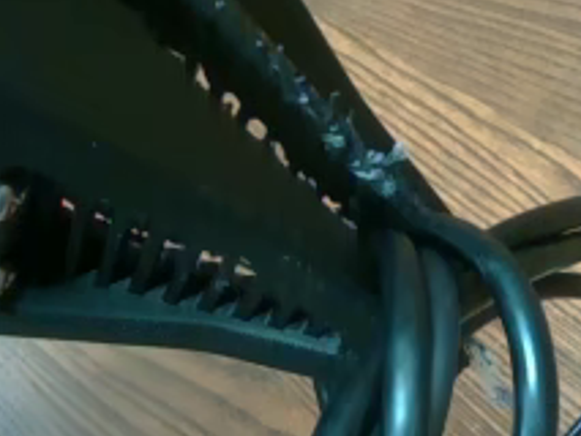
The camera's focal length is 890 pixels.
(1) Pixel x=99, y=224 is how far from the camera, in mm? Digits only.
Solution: 120
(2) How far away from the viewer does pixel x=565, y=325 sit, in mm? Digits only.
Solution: 356
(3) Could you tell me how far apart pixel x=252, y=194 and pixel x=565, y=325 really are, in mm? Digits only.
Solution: 284
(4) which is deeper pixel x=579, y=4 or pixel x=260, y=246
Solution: pixel x=579, y=4
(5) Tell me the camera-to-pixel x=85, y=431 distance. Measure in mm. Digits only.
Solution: 439
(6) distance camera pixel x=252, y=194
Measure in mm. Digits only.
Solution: 102
